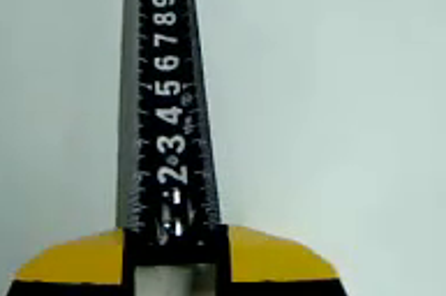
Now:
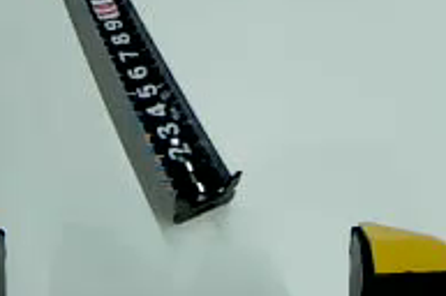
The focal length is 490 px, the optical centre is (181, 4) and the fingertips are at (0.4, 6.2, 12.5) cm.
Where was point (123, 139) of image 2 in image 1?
[120, 135]
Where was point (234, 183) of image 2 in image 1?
[220, 237]
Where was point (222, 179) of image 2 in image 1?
[208, 228]
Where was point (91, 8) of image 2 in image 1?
out of view
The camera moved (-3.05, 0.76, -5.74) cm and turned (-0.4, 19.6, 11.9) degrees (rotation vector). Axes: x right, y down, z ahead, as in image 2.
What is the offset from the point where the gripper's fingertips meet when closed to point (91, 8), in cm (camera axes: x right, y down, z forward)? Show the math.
Match in image 1: out of view, so can't triangulate
Depth by eye ~ 22.6 cm
Right of the camera = (x - centre x) * depth / focal length = (91 - 181) * 22.6 / 490 = -4.2 cm
Down from the camera = (y - centre y) * depth / focal length = (8 - 4) * 22.6 / 490 = 0.2 cm
Offset = (right, down, depth) - fingertips = (-4.2, 0.2, 22.6) - (0.4, 6.2, 12.5) = (-4.6, -6.0, 10.1) cm
Between the fingers? no
